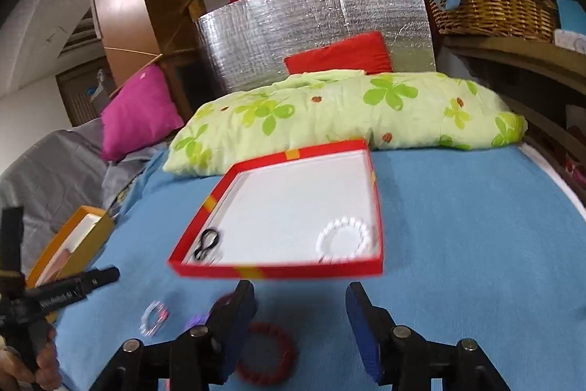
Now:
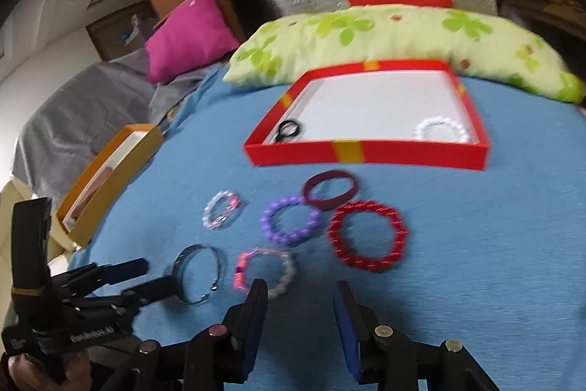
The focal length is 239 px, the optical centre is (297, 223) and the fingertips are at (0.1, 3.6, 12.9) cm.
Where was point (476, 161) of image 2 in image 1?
[373, 269]
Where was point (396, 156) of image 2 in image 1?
[292, 275]
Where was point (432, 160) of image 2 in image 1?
[327, 274]
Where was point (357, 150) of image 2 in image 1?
[257, 272]
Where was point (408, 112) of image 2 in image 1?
[317, 213]
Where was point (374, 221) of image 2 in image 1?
[267, 342]
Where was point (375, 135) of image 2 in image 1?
[279, 249]
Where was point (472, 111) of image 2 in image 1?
[379, 207]
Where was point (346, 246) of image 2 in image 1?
[243, 364]
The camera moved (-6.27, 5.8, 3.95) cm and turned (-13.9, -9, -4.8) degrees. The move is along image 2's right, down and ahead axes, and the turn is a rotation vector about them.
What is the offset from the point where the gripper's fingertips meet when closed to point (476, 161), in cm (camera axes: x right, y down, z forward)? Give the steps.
Match in image 1: (373, 269)
Lens distortion: too large to triangulate
Estimated depth ≈ 17.0 cm
Right of the camera ≈ 16.7 cm
Down from the camera ≈ -5.8 cm
From the fingertips = (right, down, depth) - fingertips = (16.7, -5.8, 17.0) - (0.1, 3.6, 12.9) = (16.6, -9.4, 4.1) cm
Between the fingers? no
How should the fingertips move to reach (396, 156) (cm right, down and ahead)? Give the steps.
Match in image 1: (292, 275)
Lens distortion: too large to triangulate
Estimated depth ≈ 20.5 cm
Right of the camera ≈ 9.4 cm
Down from the camera ≈ -6.3 cm
From the fingertips = (right, down, depth) - fingertips = (9.4, -6.3, 20.5) - (0.1, 3.6, 12.9) = (9.3, -9.9, 7.6) cm
Between the fingers? no
